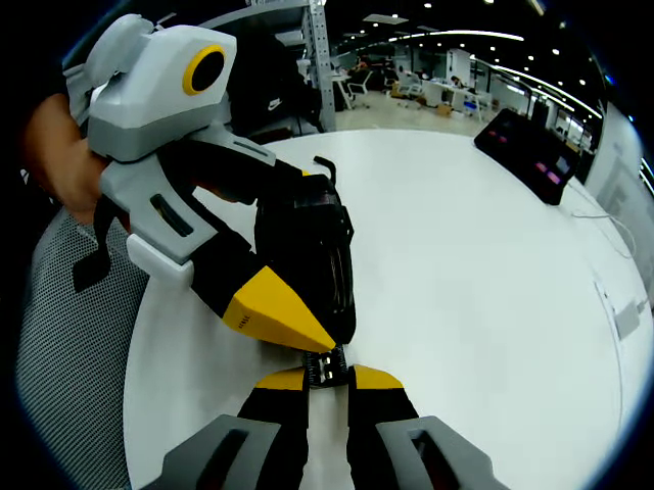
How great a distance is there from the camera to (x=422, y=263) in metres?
0.174

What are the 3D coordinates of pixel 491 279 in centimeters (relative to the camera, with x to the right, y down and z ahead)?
(14.4, 1.8, 15.4)

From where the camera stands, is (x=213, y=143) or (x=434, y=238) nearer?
(x=213, y=143)

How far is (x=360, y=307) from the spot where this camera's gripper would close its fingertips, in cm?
4.5

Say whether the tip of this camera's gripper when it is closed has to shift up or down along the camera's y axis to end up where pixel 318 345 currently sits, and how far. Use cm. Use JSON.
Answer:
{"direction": "up", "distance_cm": 2.1}

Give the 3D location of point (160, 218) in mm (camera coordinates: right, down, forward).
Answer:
(-73, -18, 72)

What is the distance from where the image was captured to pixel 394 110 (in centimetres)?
268.8

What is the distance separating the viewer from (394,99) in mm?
3266

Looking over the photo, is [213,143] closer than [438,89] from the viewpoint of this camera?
Yes

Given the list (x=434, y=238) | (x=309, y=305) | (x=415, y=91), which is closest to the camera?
(x=309, y=305)

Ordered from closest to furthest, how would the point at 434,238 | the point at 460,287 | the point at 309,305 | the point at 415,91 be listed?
the point at 309,305 → the point at 460,287 → the point at 434,238 → the point at 415,91

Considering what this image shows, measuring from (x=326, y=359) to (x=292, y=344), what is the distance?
33mm

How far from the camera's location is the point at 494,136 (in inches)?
11.97

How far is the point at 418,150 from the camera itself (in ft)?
1.050

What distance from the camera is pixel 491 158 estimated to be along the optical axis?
0.988 feet

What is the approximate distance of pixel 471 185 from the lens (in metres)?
0.243

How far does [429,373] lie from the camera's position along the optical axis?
11.8cm

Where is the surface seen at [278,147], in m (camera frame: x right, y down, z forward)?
(-0.104, -0.228, 0.390)

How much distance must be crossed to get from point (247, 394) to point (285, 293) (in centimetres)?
9.0

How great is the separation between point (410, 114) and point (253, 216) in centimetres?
336.2

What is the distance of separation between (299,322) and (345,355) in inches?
2.43

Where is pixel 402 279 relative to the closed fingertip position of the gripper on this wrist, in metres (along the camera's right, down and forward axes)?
(0.054, -0.046, 0.042)

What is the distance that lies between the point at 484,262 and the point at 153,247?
0.238m

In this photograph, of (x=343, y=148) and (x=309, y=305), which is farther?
(x=343, y=148)

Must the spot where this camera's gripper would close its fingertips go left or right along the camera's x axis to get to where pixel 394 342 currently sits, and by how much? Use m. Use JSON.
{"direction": "right", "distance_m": 0.041}

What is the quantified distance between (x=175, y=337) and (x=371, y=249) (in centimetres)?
19.6

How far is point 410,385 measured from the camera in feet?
0.380
